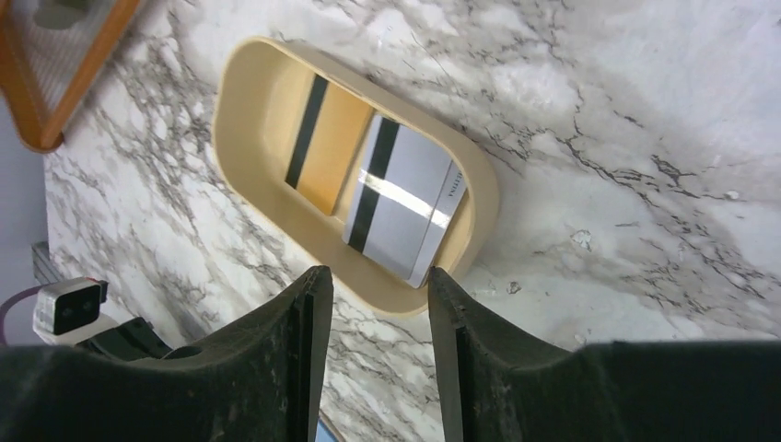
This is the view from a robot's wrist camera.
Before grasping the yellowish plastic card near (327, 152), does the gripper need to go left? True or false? true
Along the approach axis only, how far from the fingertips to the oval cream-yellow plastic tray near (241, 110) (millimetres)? around 153 millimetres
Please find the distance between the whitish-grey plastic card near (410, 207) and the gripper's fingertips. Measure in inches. around 3.5 inches
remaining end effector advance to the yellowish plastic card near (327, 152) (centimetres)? around 12.3 centimetres
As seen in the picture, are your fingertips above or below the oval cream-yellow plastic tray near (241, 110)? below
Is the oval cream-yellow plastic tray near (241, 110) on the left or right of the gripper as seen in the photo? left
